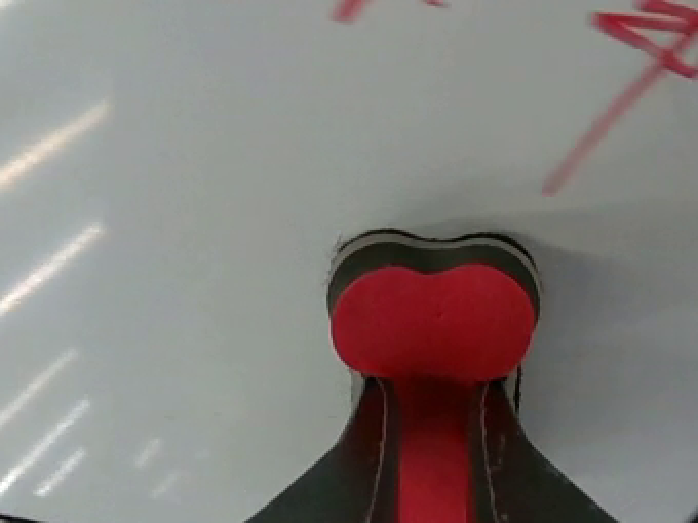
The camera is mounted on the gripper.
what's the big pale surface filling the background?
A glossy whiteboard

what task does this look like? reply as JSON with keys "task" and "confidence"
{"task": "wiping marker off a whiteboard", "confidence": "medium"}

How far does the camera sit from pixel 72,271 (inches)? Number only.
6.4

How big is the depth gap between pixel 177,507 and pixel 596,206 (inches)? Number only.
1.5

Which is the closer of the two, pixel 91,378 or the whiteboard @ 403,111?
whiteboard @ 403,111

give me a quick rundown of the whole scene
A wrist or gripper camera looks at a glossy white surface with red marker strokes near the top and streaks of reflected light on the left. At the bottom centre, a red piece with a rounded, two-lobed end sits between dark gripper fingers, with a dark and light layered edge showing behind it against the surface.

